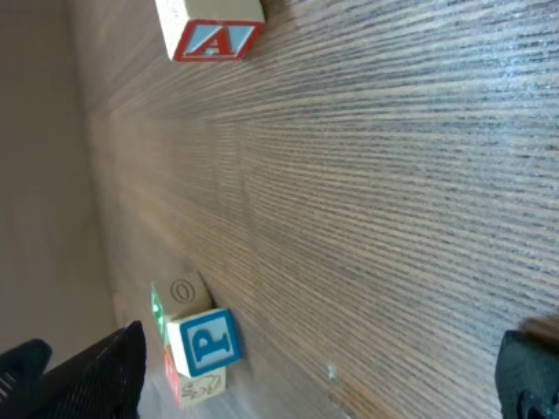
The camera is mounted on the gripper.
Q: Sideways, where's the block at [210, 14] compared to the fingertips? Roughly is fine.
A: Just about 4 centimeters to the left.
Q: Along the approach axis only, how far from the fingertips to the block at [210, 14]? Roughly is fine.
A: Around 9 centimeters to go.
Q: In the wrist-mounted camera's frame, is an up or a down shift needed to point at the block at [210, 14]?
A: Shift up.
